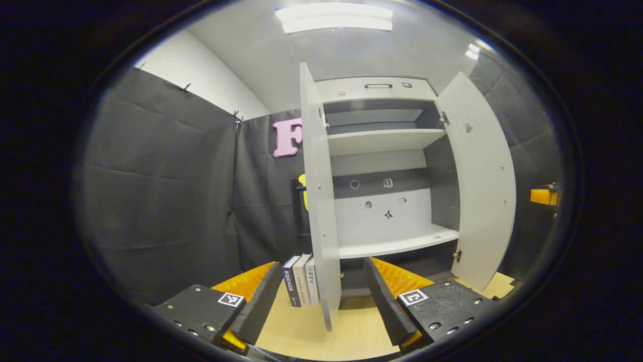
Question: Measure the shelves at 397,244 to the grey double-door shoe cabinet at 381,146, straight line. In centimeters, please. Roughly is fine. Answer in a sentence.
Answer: The Euclidean distance from the shelves at 397,244 to the grey double-door shoe cabinet at 381,146 measures 47 centimeters.

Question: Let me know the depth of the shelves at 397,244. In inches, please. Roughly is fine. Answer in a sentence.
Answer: The distance between the lens and the shelves at 397,244 is 22 inches.

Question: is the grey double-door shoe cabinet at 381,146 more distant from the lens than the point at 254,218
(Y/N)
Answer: N

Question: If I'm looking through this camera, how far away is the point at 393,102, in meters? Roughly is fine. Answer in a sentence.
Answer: The point at 393,102 is at a depth of 0.51 meters.

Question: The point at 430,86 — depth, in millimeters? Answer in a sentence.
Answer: The point at 430,86 sits 448 millimeters from the camera.

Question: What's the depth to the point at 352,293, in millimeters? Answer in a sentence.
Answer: In camera coordinates, the point at 352,293 has a depth of 445 millimeters.

